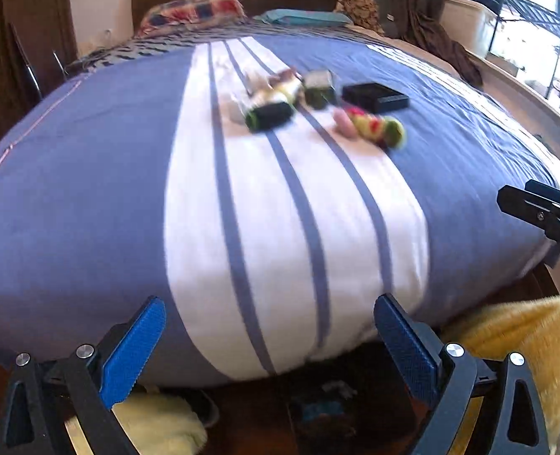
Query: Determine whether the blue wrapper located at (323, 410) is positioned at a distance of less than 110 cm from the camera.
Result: Yep
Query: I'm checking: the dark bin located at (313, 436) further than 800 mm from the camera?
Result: Nope
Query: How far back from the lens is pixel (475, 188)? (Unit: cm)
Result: 21.4 cm
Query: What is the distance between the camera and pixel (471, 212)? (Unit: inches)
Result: 7.9 in
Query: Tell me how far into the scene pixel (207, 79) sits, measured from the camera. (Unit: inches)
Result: 15.5 in
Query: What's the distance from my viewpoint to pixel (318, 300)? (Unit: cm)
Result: 17.6 cm
